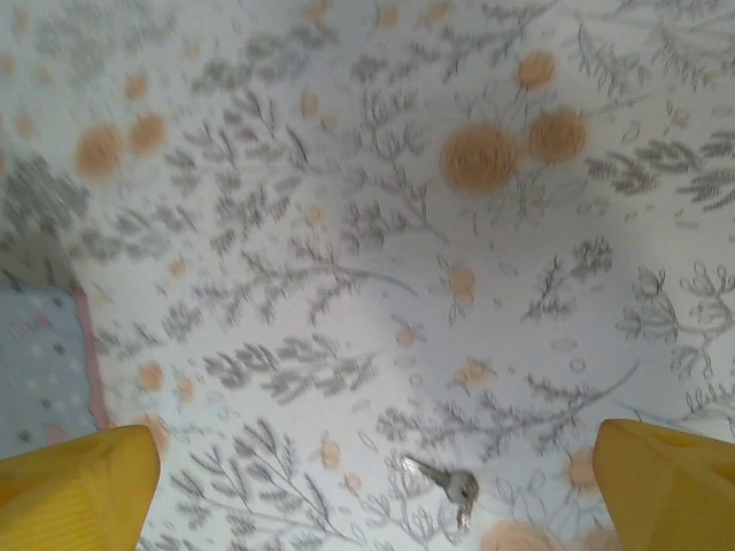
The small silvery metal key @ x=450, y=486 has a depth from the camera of 224 millimeters.
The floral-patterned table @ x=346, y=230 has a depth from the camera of 255 millimeters.
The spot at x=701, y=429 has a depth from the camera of 198 millimeters.
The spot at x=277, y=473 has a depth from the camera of 250 millimeters.
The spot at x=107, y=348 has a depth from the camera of 292 millimeters.
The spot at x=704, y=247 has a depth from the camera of 205 millimeters.
